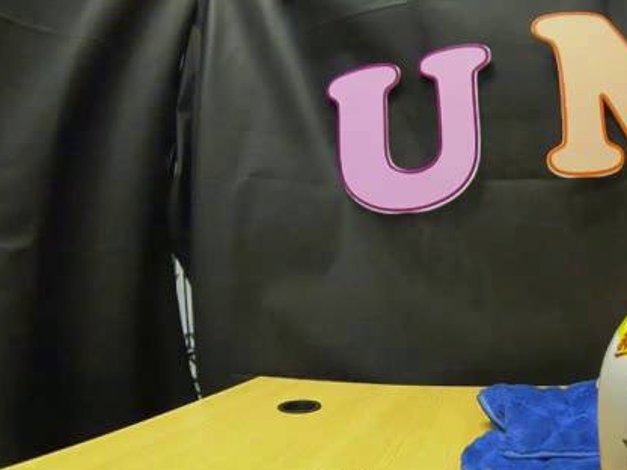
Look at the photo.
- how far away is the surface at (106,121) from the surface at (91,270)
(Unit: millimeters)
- The surface at (106,121) lies at a distance from the surface at (91,270) of about 301 mm.
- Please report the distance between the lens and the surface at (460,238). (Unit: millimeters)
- The camera is separated from the surface at (460,238) by 720 mm.
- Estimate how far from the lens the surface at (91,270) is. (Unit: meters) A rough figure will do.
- The distance from the camera to the surface at (91,270) is 0.80 m.
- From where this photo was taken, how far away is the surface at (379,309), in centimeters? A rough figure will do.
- The camera is separated from the surface at (379,309) by 78 cm.
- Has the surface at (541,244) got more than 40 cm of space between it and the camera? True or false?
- true
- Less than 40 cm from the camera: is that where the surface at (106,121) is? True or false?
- false
